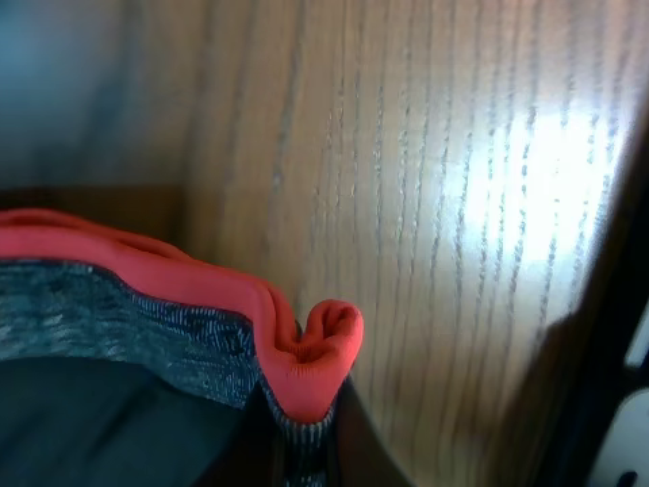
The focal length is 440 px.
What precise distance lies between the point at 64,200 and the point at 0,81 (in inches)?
1.61

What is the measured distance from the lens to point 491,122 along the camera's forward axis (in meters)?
0.144

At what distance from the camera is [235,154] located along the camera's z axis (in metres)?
0.144

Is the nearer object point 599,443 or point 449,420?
point 599,443

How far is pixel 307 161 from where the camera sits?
14.6cm

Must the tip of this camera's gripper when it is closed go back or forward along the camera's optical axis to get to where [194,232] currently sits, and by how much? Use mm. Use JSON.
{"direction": "forward", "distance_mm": 59}

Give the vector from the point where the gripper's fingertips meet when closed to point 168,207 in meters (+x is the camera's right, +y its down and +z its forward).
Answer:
(-0.050, -0.047, 0.055)

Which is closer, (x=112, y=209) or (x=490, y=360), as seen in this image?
(x=112, y=209)

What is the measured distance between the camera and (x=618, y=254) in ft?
0.537

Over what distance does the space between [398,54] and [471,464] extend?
177 mm

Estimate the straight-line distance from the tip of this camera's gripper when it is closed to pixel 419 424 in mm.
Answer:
115

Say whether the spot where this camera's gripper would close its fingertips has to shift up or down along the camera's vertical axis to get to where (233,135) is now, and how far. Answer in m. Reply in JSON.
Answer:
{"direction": "up", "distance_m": 0.069}

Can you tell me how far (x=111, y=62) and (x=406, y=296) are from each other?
12.8 centimetres

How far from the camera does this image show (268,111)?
0.457 feet

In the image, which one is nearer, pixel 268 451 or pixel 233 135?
pixel 268 451

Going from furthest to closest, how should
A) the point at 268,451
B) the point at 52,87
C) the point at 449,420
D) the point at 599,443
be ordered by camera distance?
the point at 449,420, the point at 599,443, the point at 52,87, the point at 268,451

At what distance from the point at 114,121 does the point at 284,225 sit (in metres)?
0.065

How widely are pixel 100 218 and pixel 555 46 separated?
0.158 metres

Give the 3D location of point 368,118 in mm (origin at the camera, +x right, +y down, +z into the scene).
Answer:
(14, -40, 141)

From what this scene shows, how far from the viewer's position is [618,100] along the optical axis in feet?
0.468

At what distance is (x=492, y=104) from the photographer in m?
0.142

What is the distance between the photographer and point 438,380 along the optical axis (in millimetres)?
183

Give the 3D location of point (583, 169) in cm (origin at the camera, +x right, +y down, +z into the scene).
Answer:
(8.8, -2.5, 15.1)

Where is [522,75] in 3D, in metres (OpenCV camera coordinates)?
(0.062, -0.053, 0.138)

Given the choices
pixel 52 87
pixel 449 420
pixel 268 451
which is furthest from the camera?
pixel 449 420

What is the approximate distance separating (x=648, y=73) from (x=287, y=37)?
0.113 m

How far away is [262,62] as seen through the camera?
13.4 centimetres
